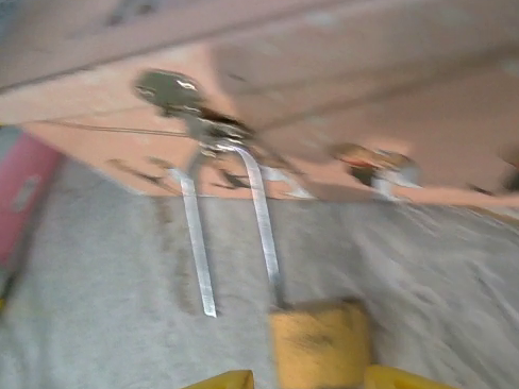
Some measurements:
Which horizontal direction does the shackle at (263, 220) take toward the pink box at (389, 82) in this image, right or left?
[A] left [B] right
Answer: [B]
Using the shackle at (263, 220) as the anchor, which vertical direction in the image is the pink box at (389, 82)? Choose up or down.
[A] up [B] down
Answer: [A]
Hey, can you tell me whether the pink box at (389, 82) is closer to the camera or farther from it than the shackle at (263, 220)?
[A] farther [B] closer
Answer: [B]
